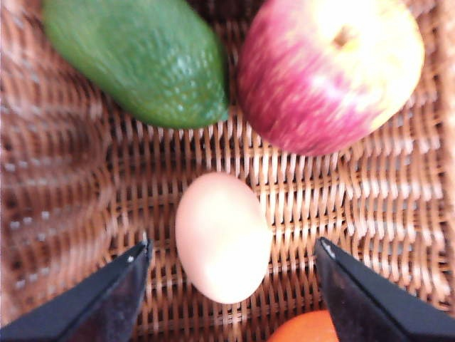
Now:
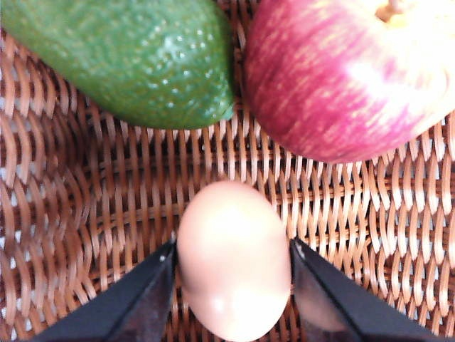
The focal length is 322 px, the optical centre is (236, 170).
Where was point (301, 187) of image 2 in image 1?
[286, 180]
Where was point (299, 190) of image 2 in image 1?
[285, 182]
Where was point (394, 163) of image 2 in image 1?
[363, 158]
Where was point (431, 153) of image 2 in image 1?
[392, 149]
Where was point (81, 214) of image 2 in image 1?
[103, 199]
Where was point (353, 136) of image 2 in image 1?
[318, 130]
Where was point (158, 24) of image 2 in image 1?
[173, 48]
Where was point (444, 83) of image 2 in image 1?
[382, 89]
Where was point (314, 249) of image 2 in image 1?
[298, 232]
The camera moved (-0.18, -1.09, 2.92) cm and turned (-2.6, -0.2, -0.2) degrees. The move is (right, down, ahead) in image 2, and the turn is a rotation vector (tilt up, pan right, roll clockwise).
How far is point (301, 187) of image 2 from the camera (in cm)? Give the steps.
Same point in image 1: (286, 180)
Lens distortion: small
With the camera's turn undone = (286, 180) rotated by (2.6, 0.2, 0.2) degrees = (287, 166)
Disparity in y = 166 - 187 = -21 px
Pixels from centre = 166 - 170 = -4 px
Depth = (focal length * move down - pixels from centre * move ahead) / disparity = (322 * (-1.09) - (-4) * 2.92) / (-21) = (-350.98 - (-11.68)) / (-21) = -339.3 / (-21) = 16.2 cm
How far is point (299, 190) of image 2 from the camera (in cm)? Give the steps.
Same point in image 1: (285, 182)
Lens distortion: small
With the camera's turn undone = (285, 182) rotated by (2.6, 0.2, 0.2) degrees = (286, 168)
Disparity in y = 168 - 190 = -22 px
Pixels from centre = 168 - 170 = -2 px
Depth = (focal length * move down - pixels from centre * move ahead) / disparity = (322 * (-1.09) - (-2) * 2.92) / (-22) = (-350.98 - (-5.84)) / (-22) = -345.14 / (-22) = 15.7 cm
